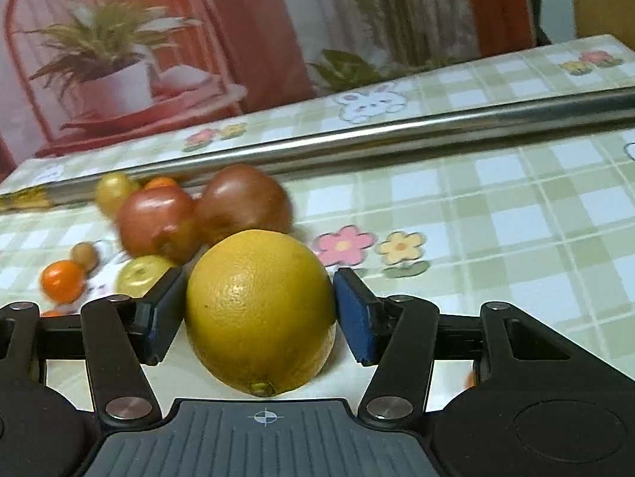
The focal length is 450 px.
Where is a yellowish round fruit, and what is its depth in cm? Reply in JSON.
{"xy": [259, 299], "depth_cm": 12.3}
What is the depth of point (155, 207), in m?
0.31
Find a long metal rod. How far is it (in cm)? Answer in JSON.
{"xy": [341, 148], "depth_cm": 35.8}
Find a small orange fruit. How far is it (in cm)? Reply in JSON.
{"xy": [64, 277], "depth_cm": 32.6}
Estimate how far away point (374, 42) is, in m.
0.66
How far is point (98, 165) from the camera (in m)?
0.57
